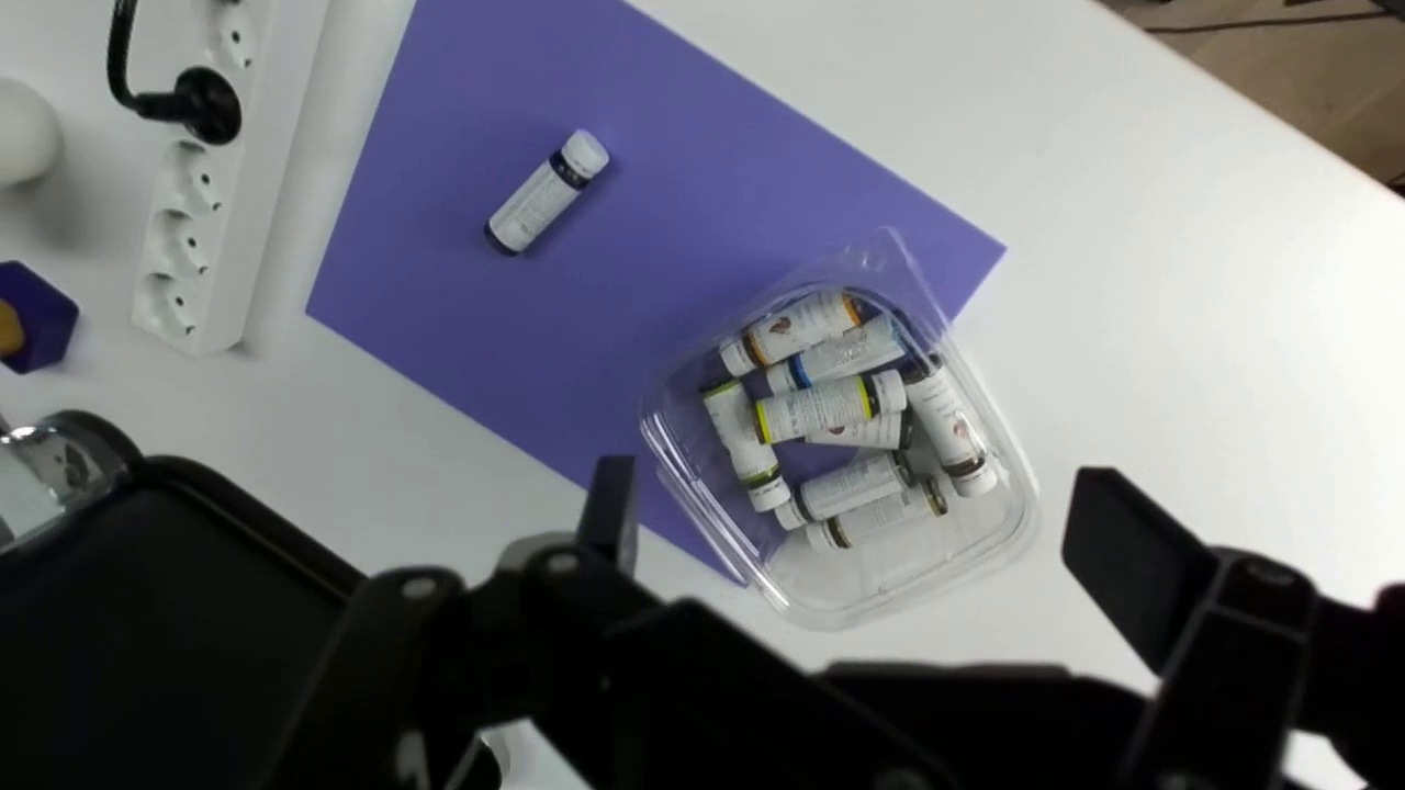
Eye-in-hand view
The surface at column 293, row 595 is 0.020 metres above the table.
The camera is 0.428 metres above the table.
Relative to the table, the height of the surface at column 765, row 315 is 0.015 metres.
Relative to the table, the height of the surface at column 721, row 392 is 0.028 metres.
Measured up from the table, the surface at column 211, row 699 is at 0.115 metres.
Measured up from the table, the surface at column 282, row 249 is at 0.000 metres.
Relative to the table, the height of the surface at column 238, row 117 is 0.041 metres.
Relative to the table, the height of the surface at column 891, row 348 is 0.024 metres.
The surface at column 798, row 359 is 0.025 metres above the table.
